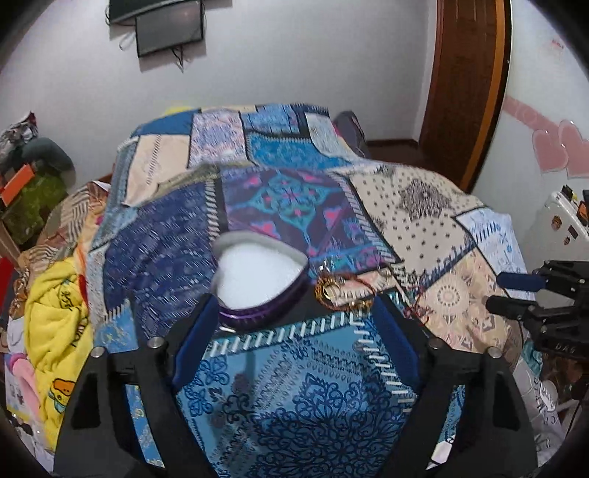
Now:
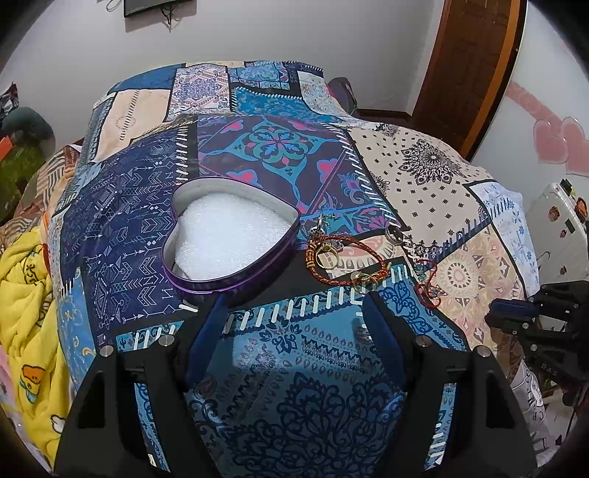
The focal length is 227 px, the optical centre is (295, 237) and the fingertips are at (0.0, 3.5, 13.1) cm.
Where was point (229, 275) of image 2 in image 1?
[258, 305]
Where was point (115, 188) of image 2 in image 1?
[157, 235]
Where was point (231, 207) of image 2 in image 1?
[257, 253]
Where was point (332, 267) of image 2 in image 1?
[336, 297]
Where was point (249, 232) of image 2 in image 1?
[272, 273]
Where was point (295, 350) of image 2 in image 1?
[306, 358]
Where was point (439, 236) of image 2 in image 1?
[429, 265]
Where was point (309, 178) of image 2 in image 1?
[317, 225]
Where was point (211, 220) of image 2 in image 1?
[242, 264]
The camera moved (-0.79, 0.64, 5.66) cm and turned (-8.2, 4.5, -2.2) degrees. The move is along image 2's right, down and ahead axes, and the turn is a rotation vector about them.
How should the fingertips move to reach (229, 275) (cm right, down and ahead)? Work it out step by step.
Same point in image 1: (258, 305)
Lens distortion: too large to triangulate
Depth ~ 12.7 cm
Right of the camera ~ -3.9 cm
Down from the camera ~ 2.2 cm
From the fingertips = (right, down, depth) - fingertips = (-3.9, 2.2, 12.7) - (0.0, 3.5, 13.1) = (-3.9, -1.3, -0.4) cm
Would the fingertips close on that exact spot? maybe
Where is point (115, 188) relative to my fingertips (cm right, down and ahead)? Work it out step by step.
Same point in image 1: (157, 235)
Lens distortion: too large to triangulate
Depth ~ 17.8 cm
Right of the camera ~ -18.9 cm
Down from the camera ~ -5.1 cm
From the fingertips = (right, down, depth) - fingertips = (-18.9, -5.1, 17.8) - (0.0, 3.5, 13.1) = (-18.9, -8.6, 4.7) cm
Would the fingertips close on that exact spot? no
